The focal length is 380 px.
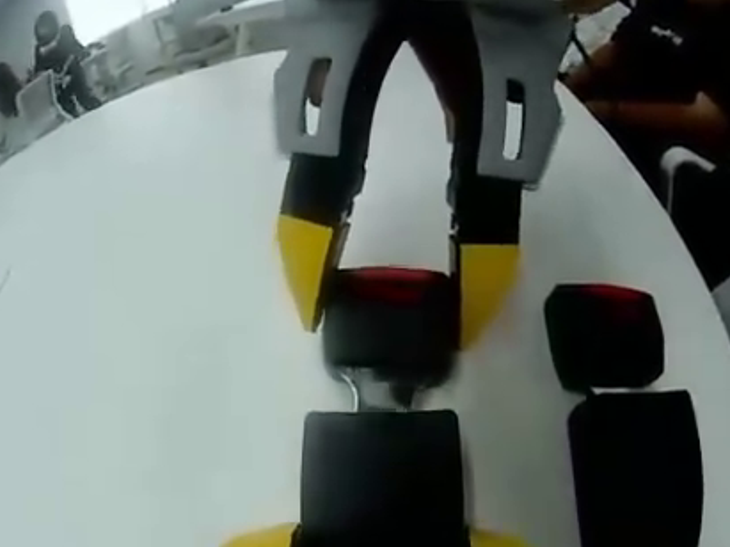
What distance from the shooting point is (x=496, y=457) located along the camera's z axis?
4.86 inches

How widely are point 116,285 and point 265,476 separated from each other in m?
0.151

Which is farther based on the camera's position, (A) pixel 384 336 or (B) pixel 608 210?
(B) pixel 608 210

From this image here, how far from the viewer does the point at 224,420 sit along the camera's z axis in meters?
0.138

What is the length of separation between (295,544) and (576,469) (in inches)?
4.09

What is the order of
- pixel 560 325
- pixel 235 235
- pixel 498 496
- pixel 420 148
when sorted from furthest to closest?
pixel 420 148 → pixel 235 235 → pixel 560 325 → pixel 498 496

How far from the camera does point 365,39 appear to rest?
10.7 cm

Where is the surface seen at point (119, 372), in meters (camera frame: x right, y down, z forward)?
(-0.122, 0.043, 0.154)

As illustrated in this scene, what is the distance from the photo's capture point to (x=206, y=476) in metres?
0.122

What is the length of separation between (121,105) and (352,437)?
0.592m

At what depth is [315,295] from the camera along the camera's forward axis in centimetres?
14.1

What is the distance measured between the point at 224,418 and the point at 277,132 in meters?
0.112

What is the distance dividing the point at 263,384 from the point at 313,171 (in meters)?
0.087

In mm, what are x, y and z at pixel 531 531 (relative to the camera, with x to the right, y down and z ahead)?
(61, 90, 103)

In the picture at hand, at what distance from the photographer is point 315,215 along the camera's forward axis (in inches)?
5.13

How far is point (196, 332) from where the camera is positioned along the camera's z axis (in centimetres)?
16.7

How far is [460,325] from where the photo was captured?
0.139 m

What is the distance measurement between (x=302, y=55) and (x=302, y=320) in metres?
0.100

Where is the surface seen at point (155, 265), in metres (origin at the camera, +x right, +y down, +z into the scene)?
(-0.123, -0.010, 0.199)

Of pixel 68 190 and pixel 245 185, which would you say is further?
pixel 68 190

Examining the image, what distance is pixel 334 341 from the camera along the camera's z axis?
0.457 feet

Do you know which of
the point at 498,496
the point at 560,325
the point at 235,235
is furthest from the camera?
the point at 235,235

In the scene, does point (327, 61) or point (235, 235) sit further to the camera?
point (235, 235)
